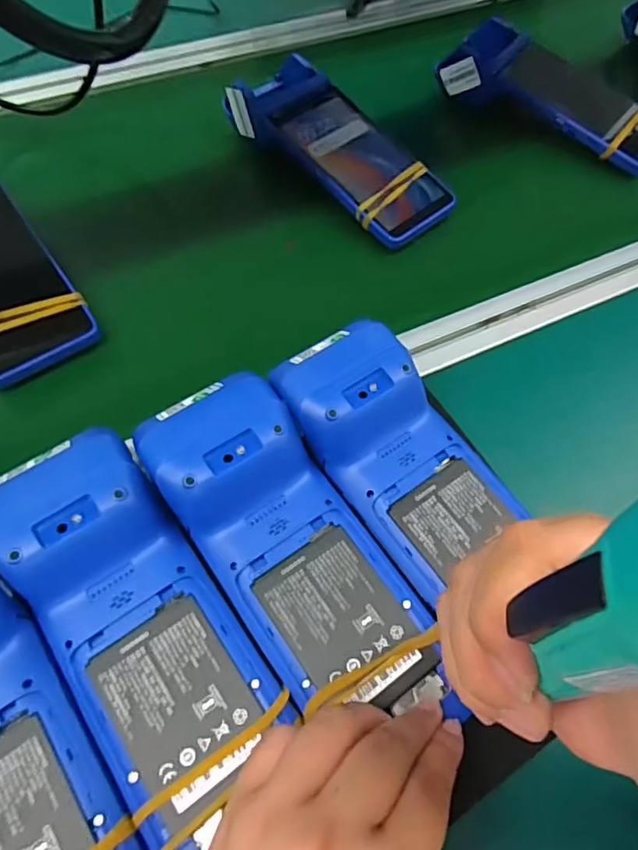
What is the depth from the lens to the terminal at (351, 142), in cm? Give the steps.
Opposite edges: (237, 81), (415, 239)
Physical size across the line of sight ~ 20.8 cm
Apparent size = sqrt((415 - 237)**2 + (239 - 81)**2) = 238 px
Focal length ~ 580 px
Distance from the camera = focal length * physical size / apparent size = 580 * 20.8 / 238 = 50.7 cm
